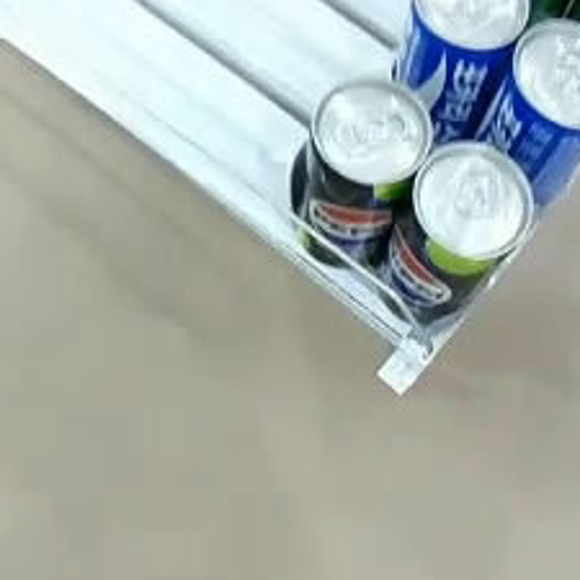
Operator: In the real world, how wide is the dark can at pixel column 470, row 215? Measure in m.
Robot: That'd be about 0.046 m.
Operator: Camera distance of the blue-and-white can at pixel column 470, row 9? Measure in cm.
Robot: 37.3 cm from the camera.
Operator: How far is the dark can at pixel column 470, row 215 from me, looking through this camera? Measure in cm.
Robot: Its depth is about 37.3 cm.
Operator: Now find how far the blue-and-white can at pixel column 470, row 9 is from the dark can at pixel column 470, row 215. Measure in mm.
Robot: The distance is about 94 mm.
